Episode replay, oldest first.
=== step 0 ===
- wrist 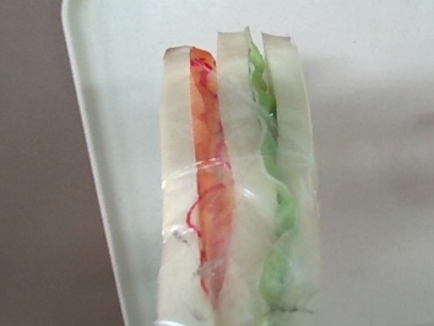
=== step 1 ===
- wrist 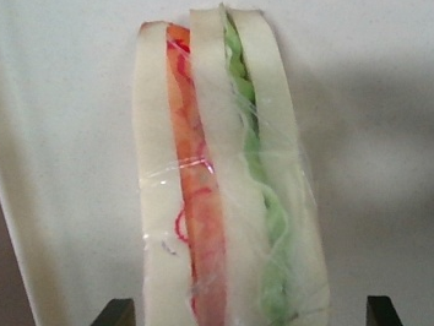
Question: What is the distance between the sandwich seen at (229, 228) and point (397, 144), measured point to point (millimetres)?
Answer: 88 mm

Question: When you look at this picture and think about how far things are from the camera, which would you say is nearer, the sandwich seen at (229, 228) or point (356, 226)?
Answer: the sandwich seen at (229, 228)

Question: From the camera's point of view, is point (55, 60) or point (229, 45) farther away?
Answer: point (55, 60)

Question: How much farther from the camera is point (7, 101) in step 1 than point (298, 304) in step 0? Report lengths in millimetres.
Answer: 74 mm

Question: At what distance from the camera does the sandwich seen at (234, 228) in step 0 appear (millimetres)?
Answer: 131 mm

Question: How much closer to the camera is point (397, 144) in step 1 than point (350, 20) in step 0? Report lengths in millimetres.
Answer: 80 mm

